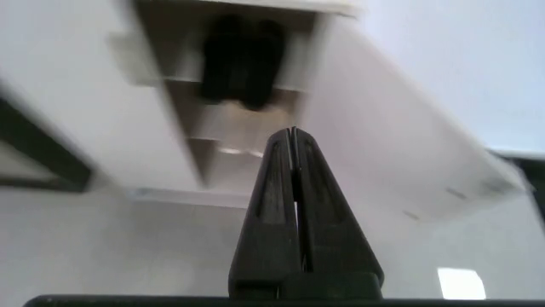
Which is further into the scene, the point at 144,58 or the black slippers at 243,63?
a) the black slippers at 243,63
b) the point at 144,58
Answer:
a
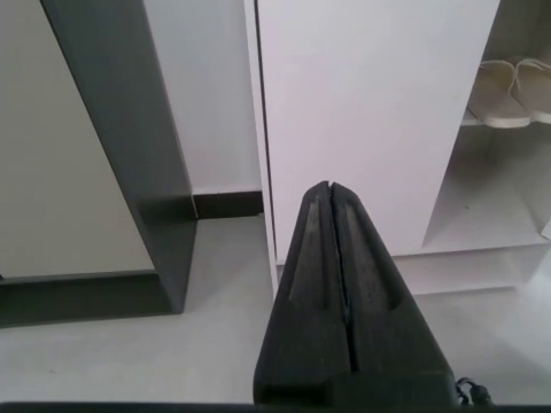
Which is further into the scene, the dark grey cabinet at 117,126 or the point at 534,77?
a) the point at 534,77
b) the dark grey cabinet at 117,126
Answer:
a
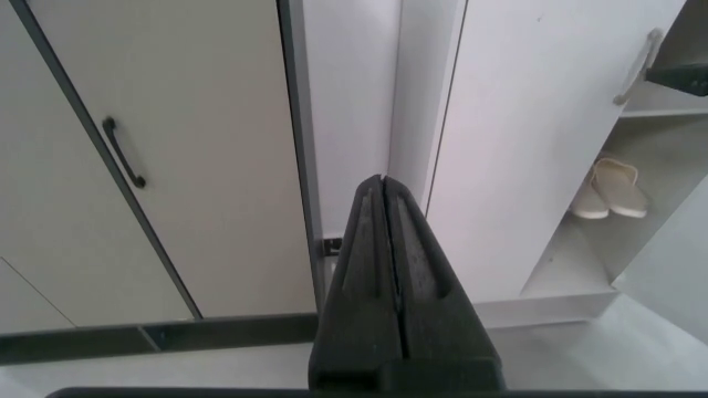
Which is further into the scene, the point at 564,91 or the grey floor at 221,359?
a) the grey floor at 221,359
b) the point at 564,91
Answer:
a
